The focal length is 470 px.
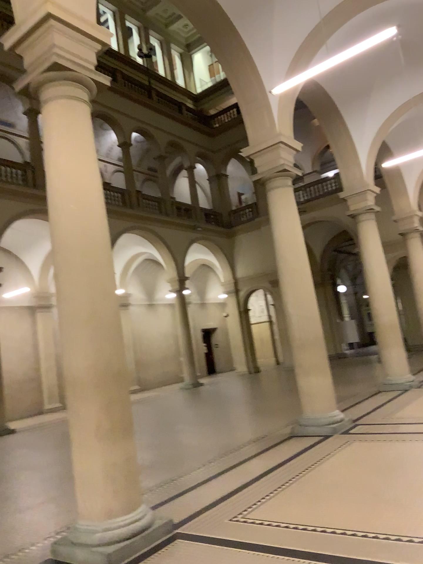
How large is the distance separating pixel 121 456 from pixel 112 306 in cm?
124

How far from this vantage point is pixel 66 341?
3.97 metres

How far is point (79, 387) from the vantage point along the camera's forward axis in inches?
153

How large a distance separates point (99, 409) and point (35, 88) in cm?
300

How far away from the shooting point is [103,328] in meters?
4.01

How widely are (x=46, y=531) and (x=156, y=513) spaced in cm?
102

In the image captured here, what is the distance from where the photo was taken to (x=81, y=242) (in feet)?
13.3

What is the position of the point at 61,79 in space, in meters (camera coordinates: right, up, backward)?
(-1.38, 1.83, -4.36)

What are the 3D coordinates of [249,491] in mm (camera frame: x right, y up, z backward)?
(376, -2104, -4586)

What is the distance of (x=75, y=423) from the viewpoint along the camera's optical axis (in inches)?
152

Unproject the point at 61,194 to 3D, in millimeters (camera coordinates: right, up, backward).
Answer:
(-1318, 727, -4160)

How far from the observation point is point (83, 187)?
4.18m

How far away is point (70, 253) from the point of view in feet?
13.2

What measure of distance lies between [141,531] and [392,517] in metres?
1.97

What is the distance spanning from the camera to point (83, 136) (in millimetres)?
4277

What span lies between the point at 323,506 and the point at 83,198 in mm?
3364

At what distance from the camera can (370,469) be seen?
4754 millimetres
